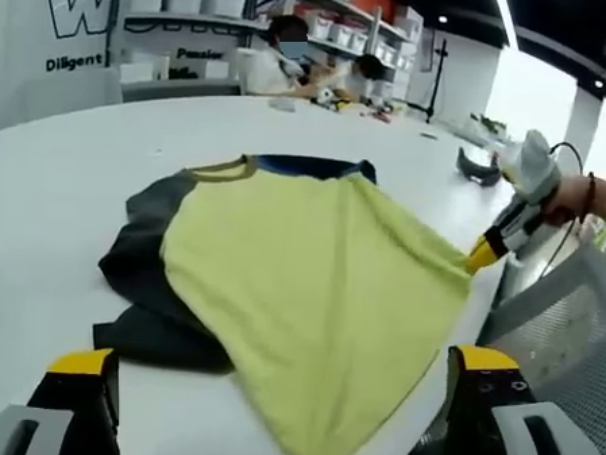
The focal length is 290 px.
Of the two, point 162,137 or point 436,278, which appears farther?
point 162,137

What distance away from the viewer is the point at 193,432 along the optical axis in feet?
0.464

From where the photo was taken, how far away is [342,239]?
14.22 inches

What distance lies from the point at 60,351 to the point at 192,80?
2258 mm

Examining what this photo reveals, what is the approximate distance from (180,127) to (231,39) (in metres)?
2.622

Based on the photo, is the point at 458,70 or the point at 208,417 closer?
the point at 208,417

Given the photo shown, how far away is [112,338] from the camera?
0.169 metres

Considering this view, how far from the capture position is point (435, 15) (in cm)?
409.2

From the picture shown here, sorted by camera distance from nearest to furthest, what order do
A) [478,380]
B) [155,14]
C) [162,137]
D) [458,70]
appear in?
[478,380], [162,137], [155,14], [458,70]

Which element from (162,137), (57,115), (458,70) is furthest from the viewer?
(458,70)

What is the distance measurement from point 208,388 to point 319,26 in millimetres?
3397

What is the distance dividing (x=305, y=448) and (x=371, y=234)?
11.51 inches

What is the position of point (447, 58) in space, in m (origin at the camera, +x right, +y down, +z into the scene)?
(3.000, -3.345, 4.495)

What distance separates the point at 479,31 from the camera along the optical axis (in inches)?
145.47

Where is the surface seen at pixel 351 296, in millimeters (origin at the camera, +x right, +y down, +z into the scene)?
(50, 69, 281)

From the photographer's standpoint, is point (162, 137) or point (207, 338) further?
point (162, 137)

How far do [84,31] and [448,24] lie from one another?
599.1cm

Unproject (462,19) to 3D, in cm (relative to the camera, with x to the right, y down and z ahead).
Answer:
(316.8, -389.7, 372.9)

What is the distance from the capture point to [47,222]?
10.18 inches

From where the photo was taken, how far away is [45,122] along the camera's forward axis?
1.954 ft

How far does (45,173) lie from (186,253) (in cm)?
37.4

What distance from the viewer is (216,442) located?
0.140m

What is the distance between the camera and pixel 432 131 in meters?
1.527
